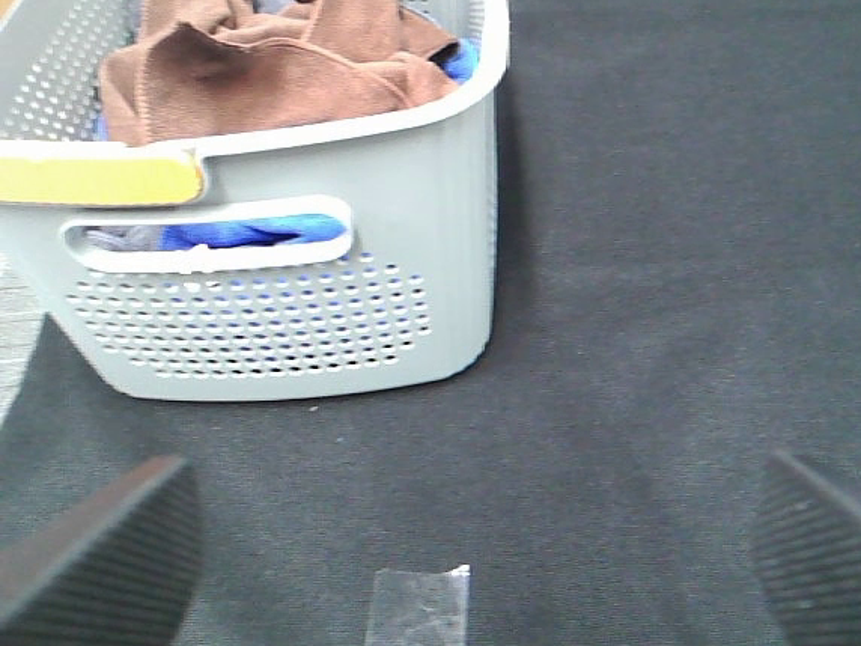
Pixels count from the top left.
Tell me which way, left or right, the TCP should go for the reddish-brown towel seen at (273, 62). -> Left.
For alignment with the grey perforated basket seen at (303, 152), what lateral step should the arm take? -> Left: 64 millimeters.
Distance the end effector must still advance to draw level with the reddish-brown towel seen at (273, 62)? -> Approximately 380 millimeters.
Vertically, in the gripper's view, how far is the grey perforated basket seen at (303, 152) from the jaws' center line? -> Up: 29 millimeters.
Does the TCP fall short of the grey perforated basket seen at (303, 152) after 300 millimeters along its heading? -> No.
